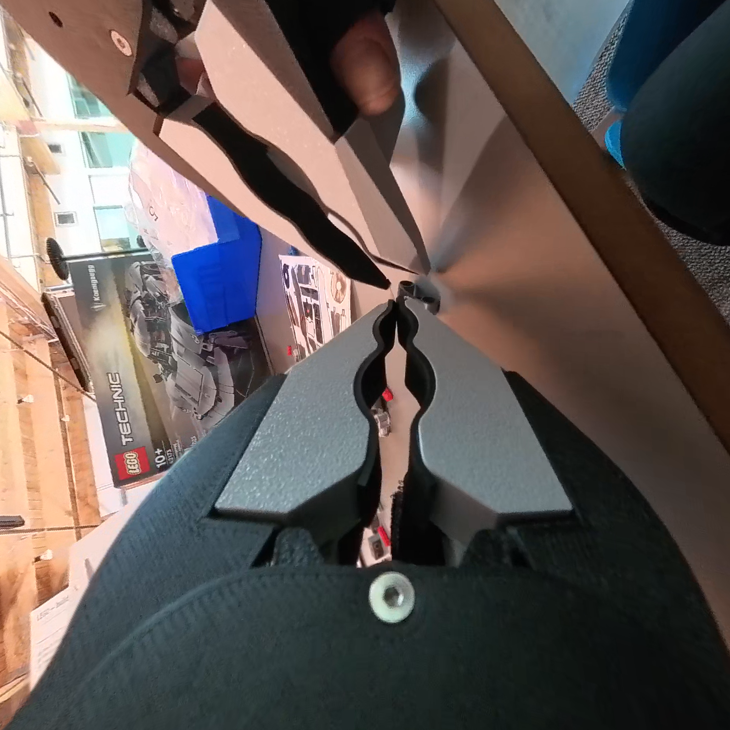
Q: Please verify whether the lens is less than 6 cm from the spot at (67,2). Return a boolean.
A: False
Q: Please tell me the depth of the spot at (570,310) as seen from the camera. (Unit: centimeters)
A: 9.9 cm.
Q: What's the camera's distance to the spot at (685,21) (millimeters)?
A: 444 mm.
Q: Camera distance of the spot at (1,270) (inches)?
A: 200.2 in.
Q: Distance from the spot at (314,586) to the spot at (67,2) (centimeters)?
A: 15.5 cm.
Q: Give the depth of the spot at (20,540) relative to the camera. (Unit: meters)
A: 4.846 m.
